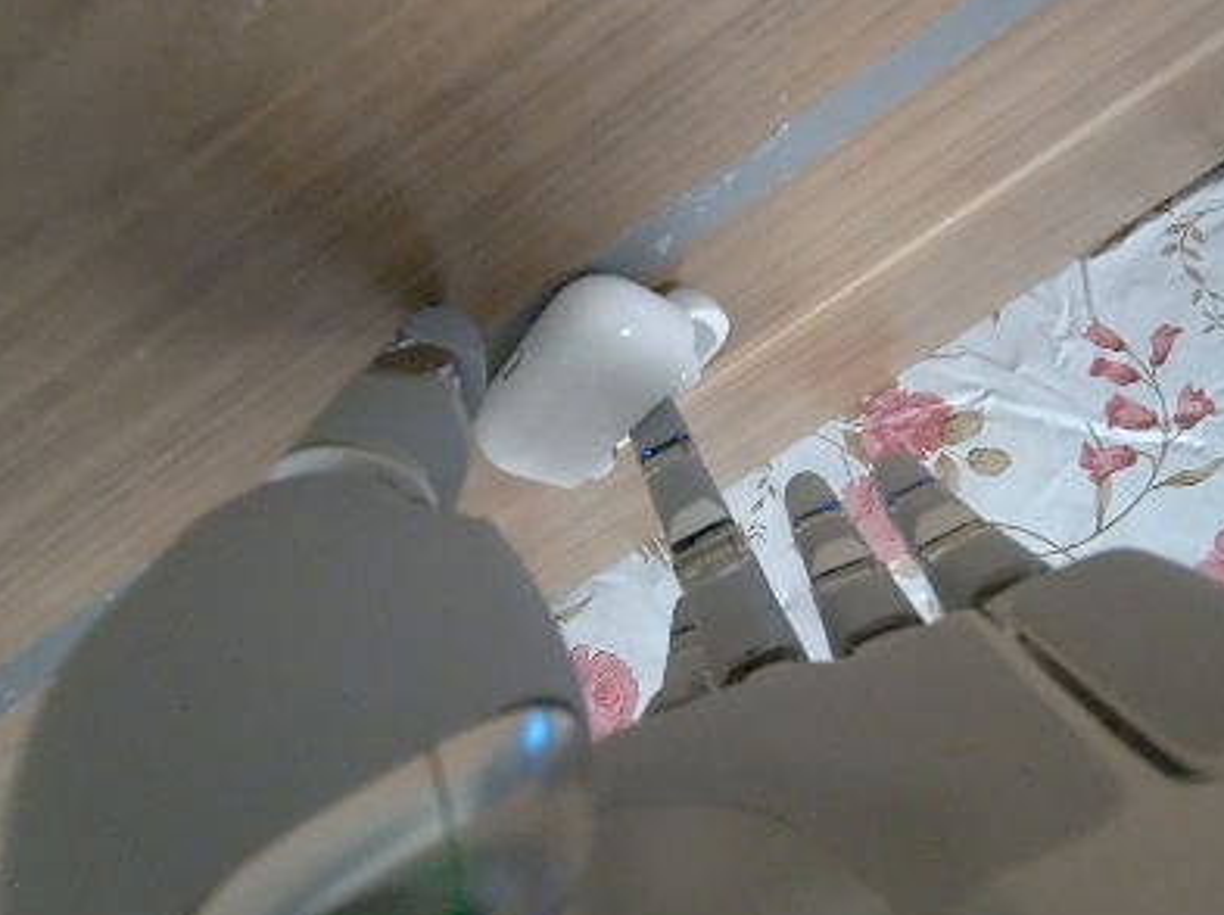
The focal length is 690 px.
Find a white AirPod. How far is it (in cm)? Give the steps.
Position in the image: (583, 378)
Endpoints: (501, 468), (670, 293)
Size in pixels = sqrt((670 - 501)^2 + (468 - 293)^2) = 243 px
Real size: about 5.8 cm
Depth = focal length * real size / size in pixels = 690 * 5.8 / 243 = 16.5 cm
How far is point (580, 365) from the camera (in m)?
0.157
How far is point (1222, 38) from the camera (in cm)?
24.5
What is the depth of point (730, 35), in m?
0.120
